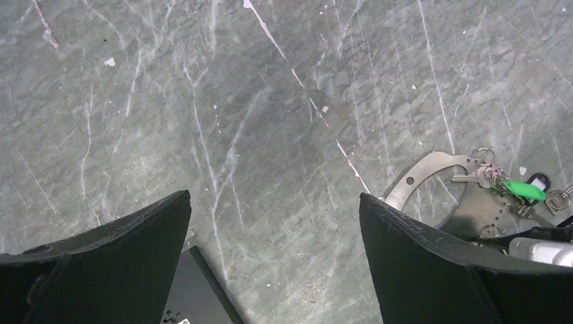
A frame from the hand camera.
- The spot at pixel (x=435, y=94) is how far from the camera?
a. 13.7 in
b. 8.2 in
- a. 13.7 in
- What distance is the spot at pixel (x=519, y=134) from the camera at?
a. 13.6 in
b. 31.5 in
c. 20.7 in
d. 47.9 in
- a. 13.6 in
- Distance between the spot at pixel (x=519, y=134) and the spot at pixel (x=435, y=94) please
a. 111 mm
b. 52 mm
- a. 111 mm
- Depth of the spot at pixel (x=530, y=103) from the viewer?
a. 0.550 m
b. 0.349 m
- b. 0.349 m
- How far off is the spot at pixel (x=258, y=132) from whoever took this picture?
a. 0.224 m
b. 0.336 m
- b. 0.336 m
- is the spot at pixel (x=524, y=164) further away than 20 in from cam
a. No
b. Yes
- a. No
